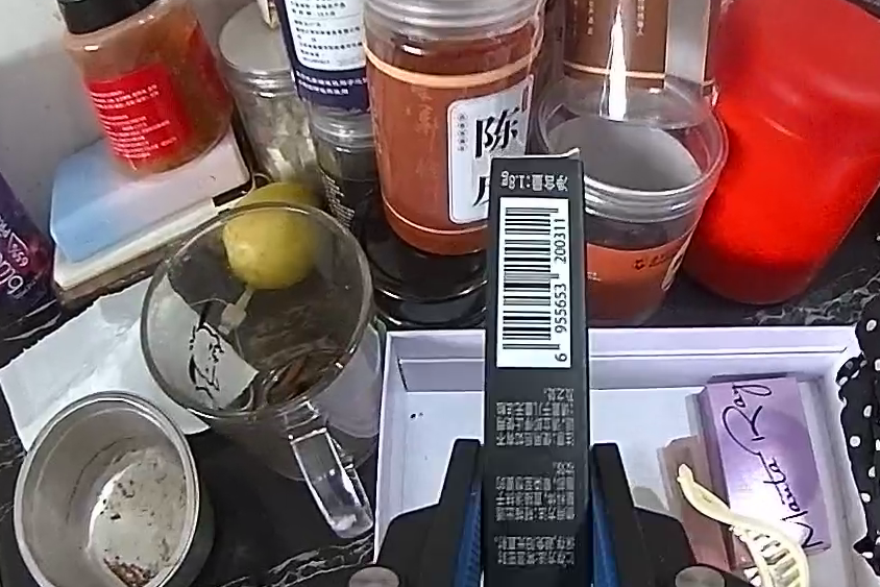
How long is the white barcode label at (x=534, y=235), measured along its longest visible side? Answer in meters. 0.031 meters
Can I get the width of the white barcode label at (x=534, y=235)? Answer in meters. 0.013 meters
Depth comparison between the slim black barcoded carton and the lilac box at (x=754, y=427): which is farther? the lilac box
